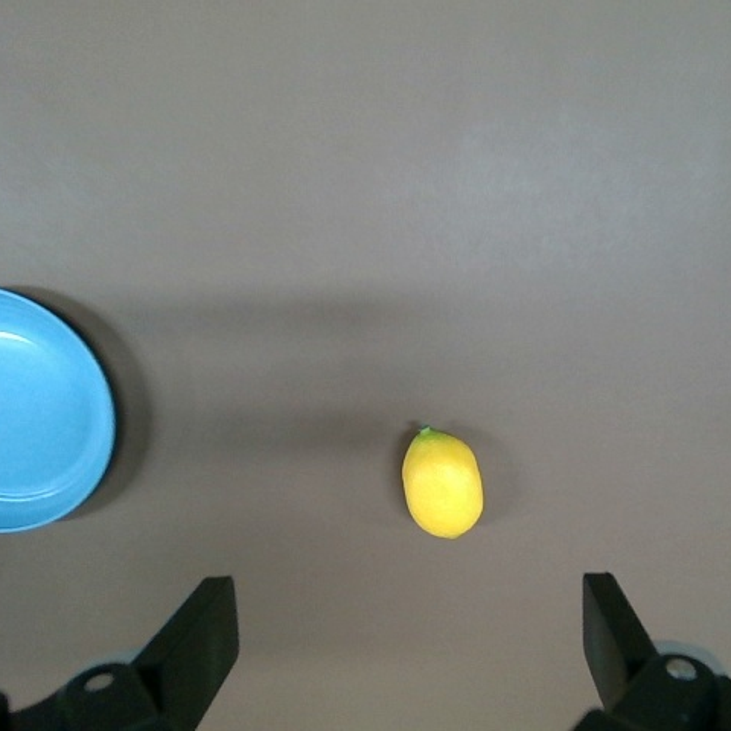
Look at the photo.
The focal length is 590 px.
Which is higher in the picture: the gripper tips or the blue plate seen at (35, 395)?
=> the blue plate seen at (35, 395)
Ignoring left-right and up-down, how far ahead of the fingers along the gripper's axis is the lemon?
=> 271mm
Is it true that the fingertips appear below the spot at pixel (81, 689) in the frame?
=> no
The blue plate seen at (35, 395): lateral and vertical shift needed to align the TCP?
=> 320mm to the left, then 2mm up
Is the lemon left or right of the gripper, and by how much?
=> 7mm to the right
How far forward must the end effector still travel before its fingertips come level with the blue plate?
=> 311mm
